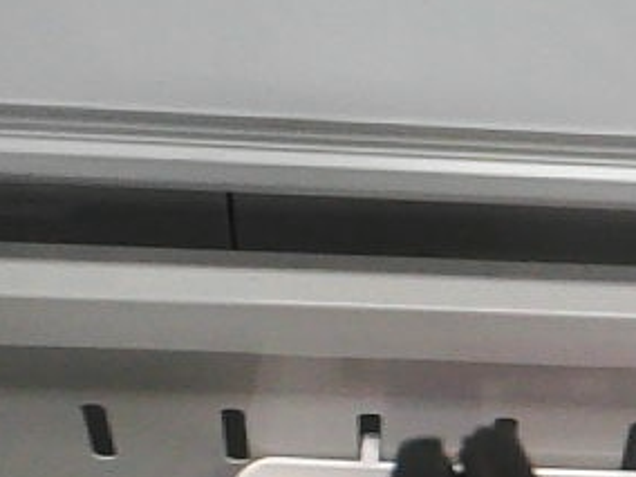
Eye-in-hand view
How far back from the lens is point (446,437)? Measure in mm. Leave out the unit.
353
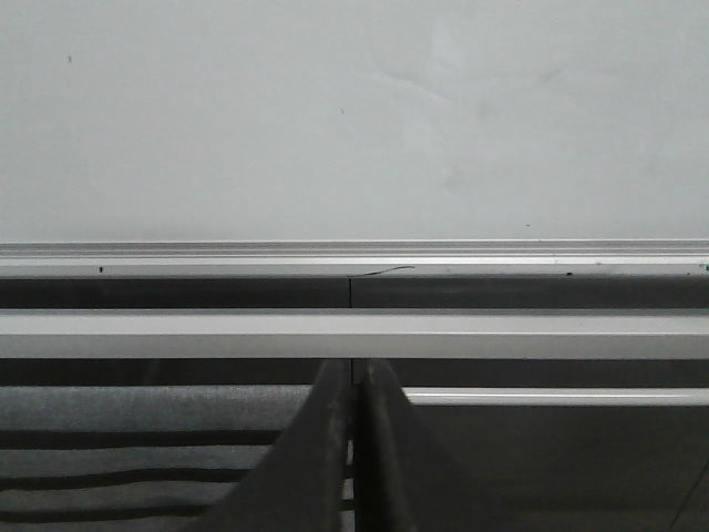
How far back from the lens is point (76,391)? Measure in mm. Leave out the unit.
302
